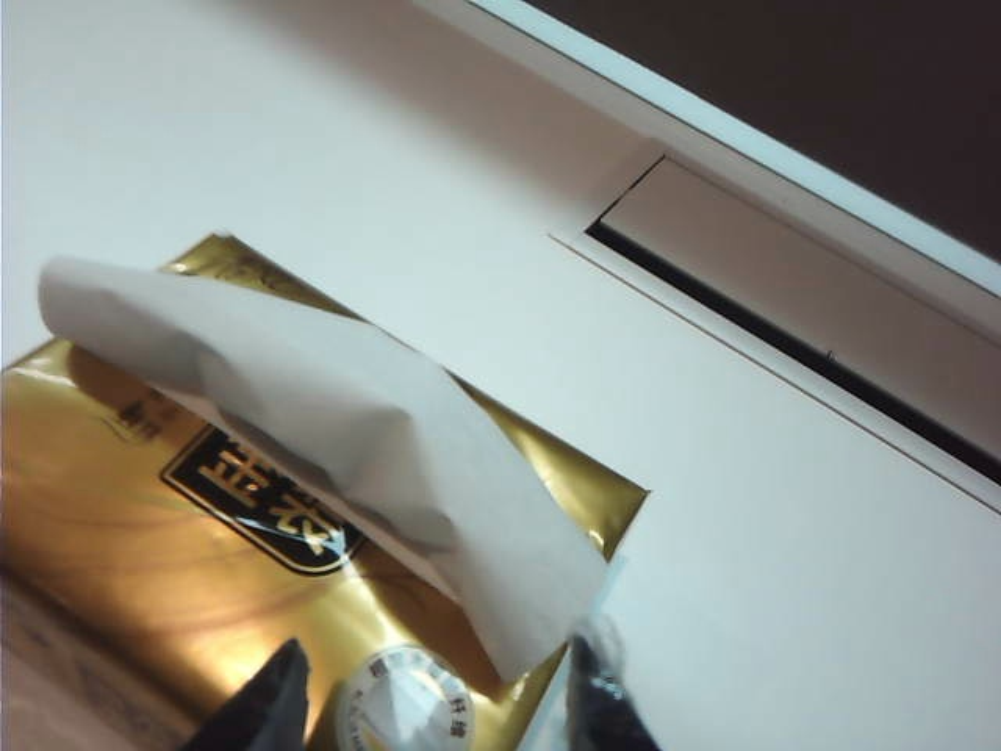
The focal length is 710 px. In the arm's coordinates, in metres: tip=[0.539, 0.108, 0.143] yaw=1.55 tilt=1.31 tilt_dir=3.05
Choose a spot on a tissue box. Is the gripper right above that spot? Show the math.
Tissue box: at (150, 531)
Going straight down, the gripper lands at: (401, 739)
Gap right in the image ~ -0.053 m
Gap up in the image ~ 0.031 m
Image right, in the arm's axes = (cos(yaw), sin(yaw)) = (cos(1.55), sin(1.55)) = (0.021, 1.000)
Image up, in the arm's axes = (-sin(yaw), cos(yaw)) = (-1.000, 0.021)
Move = gap right * image right + gap up * image up = -0.053 * (0.021, 1.000) + 0.031 * (-1.000, 0.021) = (-0.032, -0.052) m
Goal = tip + move = (0.539, 0.108) + (-0.032, -0.052) = (0.507, 0.056) m
Length of the move = sqrt((-0.032)**2 + (-0.052)**2) = 0.061 m
Lined up (within 0.02 m)? 0.061 >= 0.02, so no
